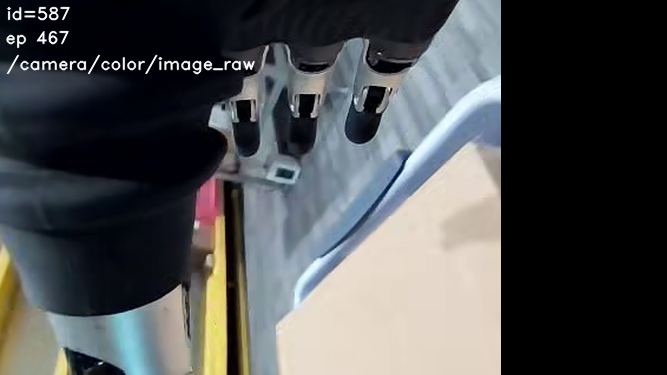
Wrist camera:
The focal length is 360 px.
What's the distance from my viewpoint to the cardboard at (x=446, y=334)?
19.6 cm.
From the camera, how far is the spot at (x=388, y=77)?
13.3 cm.
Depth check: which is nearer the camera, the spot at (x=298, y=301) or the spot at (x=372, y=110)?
The spot at (x=372, y=110).
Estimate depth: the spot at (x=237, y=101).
14.7 cm.
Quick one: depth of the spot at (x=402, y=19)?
8.0 cm.
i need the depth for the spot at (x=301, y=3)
6.5 cm.
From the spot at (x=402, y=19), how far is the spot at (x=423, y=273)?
18.3 cm.
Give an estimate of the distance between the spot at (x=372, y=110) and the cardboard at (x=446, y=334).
13.6 cm.
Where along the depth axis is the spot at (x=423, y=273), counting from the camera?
22.1 cm.
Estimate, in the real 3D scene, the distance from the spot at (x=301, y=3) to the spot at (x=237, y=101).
8.3 cm.
